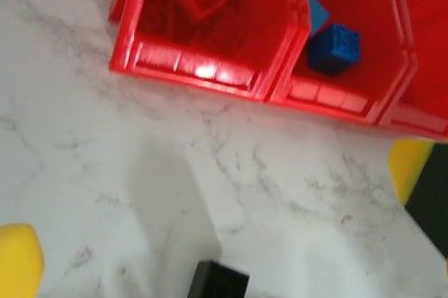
> Any idea how wide the blue brick near column 333, row 50 is?
A: 26 cm B: 9 cm C: 15 cm D: 5 cm
D
> Range to the blue brick near column 333, row 50?
A: 71 cm B: 19 cm C: 10 cm D: 37 cm
D
